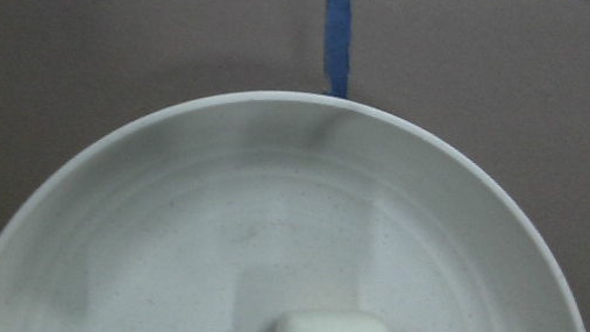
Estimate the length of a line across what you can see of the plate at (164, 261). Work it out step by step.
True span ~ 17.2 cm
Edges: (0, 234), (539, 234)
Apparent span = 539 - 0 = 539 px
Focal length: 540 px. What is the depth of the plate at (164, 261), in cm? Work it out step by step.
Depth = focal length * true span / apparent span = 540 * 17.2 / 539 = 17.2 cm
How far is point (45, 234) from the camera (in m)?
0.17
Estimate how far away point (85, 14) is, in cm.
19.5
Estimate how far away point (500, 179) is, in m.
0.20
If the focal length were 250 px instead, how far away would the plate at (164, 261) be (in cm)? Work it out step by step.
Depth = focal length * true span / apparent span = 250 * 17.2 / 539 = 8.0 cm
